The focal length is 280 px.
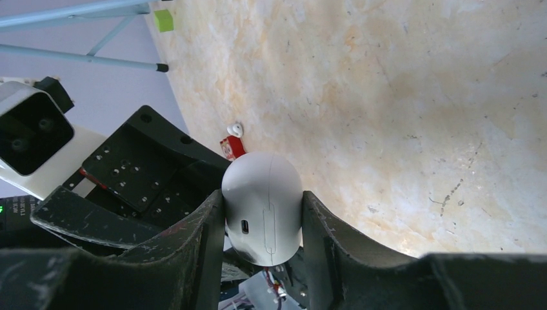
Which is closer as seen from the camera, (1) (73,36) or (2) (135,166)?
(2) (135,166)

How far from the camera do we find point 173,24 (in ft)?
1.620

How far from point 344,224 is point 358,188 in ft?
0.478

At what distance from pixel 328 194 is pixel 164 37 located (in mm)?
499

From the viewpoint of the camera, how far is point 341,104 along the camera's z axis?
0.216 m

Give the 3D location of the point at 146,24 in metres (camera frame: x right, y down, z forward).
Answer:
(-0.321, -0.335, 0.699)

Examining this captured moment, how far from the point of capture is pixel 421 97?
159 mm

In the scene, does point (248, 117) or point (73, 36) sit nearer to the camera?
point (248, 117)

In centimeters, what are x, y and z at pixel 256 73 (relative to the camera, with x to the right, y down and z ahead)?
(-1.9, -9.3, 31.0)

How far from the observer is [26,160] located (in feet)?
0.545

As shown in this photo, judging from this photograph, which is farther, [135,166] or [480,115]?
[135,166]

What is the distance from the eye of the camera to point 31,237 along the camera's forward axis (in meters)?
0.207

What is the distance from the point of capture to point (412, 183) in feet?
0.609

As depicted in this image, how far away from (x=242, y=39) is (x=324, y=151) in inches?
6.21

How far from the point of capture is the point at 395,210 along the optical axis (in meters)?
0.208

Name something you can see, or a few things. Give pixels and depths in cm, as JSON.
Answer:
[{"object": "tiny earbud", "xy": [236, 129], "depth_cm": 39.6}, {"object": "charging case", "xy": [263, 220], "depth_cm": 12.8}]

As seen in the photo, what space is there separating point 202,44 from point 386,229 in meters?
0.356

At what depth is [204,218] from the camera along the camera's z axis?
0.101m
